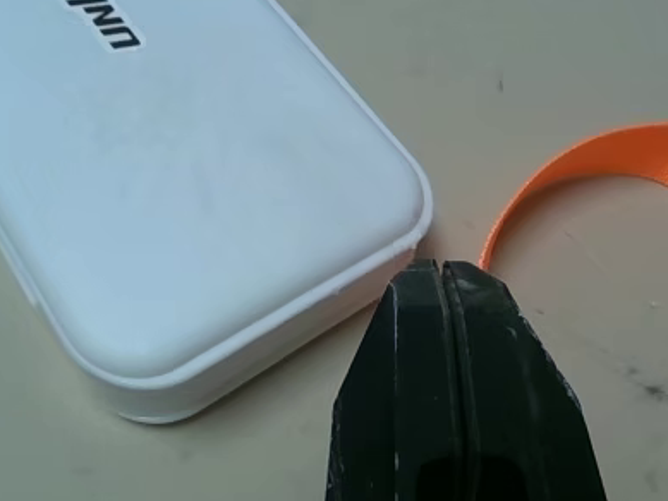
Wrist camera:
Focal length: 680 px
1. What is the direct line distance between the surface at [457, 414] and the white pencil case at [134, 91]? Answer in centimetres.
12.6 cm.
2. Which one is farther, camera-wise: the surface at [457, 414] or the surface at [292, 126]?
The surface at [292, 126].
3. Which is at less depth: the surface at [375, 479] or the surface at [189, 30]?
The surface at [375, 479].
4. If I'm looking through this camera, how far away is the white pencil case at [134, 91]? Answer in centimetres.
17.2 cm.
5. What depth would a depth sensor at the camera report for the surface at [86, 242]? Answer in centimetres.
15.1 cm.
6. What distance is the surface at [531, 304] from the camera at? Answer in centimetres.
18.4 cm.
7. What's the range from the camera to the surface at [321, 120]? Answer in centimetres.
17.4 cm.
